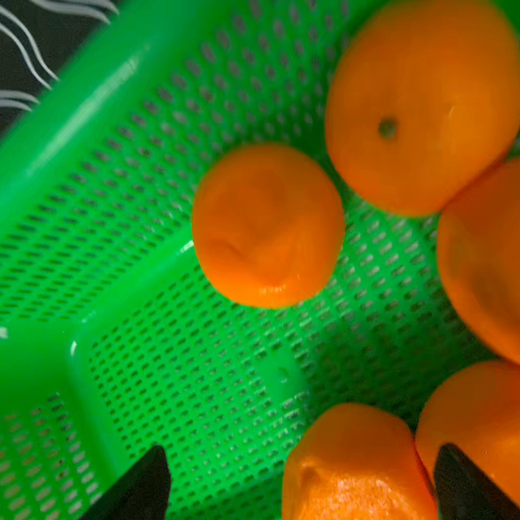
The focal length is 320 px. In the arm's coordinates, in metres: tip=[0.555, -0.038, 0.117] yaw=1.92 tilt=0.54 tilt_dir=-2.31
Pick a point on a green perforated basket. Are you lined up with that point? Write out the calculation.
Green perforated basket: pixel (55, 347)
Where the gripper would land: (349, 380)
Gap right in the image ≈ -0.204 m
Gap up in the image ≈ 0.008 m
Image right, in the arm's axes = (cos(yaw), sin(yaw)) = (cos(1.92), sin(1.92)) = (-0.342, 0.940)
Image up, in the arm's axes = (-sin(yaw), cos(yaw)) = (-0.940, -0.342)
Move = gap right * image right + gap up * image up = -0.204 * (-0.342, 0.940) + 0.008 * (-0.940, -0.342) = (0.062, -0.194) m
Goal = tip + move = (0.555, -0.038) + (0.062, -0.194) = (0.617, -0.232) m
Distance to move = sqrt(0.062^2 + (-0.194)^2) = 0.204 m
Lined up (within 0.02 m)? 0.204 >= 0.02, so no
